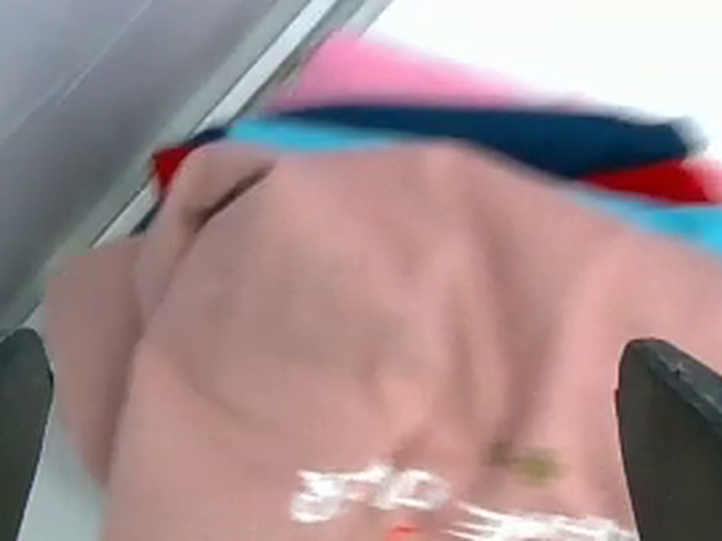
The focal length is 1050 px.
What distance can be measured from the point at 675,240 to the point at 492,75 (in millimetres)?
175

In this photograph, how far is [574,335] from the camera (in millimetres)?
268

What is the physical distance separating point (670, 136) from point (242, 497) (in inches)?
7.73

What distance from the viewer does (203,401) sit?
26.2 centimetres

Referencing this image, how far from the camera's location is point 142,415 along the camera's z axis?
25.8cm

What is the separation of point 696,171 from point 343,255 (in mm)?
146

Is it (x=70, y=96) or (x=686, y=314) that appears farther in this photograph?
(x=70, y=96)

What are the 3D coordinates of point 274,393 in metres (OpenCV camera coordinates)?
(-0.022, 0.031, 0.262)

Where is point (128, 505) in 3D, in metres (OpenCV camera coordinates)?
(-0.055, 0.056, 0.249)

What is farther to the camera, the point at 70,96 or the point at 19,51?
the point at 70,96

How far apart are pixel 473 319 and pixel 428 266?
0.018 m

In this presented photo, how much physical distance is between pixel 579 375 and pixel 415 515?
0.180 feet

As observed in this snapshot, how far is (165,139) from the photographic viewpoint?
1.428ft

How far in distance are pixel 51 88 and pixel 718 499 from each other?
24.7 centimetres

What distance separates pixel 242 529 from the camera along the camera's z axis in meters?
0.249

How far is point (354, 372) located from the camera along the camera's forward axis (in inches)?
10.37

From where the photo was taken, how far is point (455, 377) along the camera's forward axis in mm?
271

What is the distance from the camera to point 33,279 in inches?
16.51

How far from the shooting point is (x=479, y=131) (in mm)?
336

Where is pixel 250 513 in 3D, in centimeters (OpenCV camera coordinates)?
(-2.6, 5.8, 25.1)
